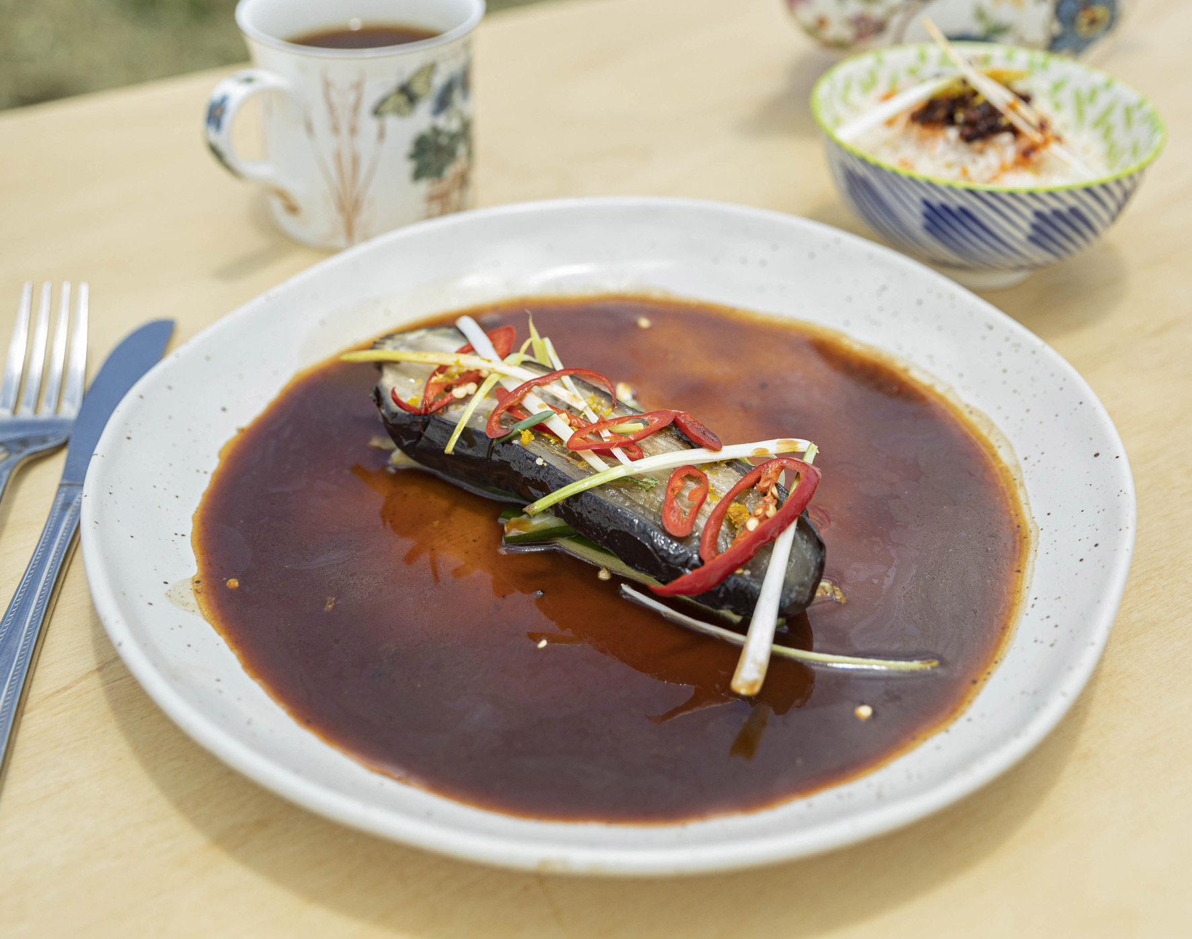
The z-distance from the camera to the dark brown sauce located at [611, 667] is 32.0 cm.
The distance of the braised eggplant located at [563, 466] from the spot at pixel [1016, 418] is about 13.4 cm.
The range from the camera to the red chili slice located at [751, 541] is 32.1 cm.
